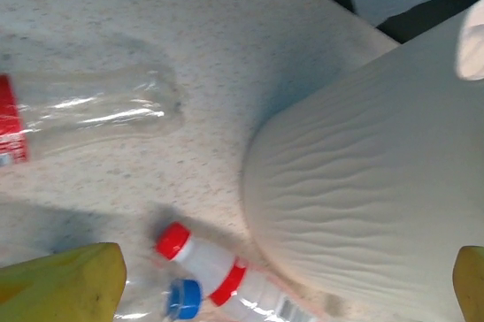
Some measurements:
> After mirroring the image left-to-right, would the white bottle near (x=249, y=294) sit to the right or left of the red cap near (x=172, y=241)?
Left.
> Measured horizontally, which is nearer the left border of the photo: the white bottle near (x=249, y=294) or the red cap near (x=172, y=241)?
The red cap.
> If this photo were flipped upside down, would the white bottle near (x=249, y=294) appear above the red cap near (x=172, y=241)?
Yes.
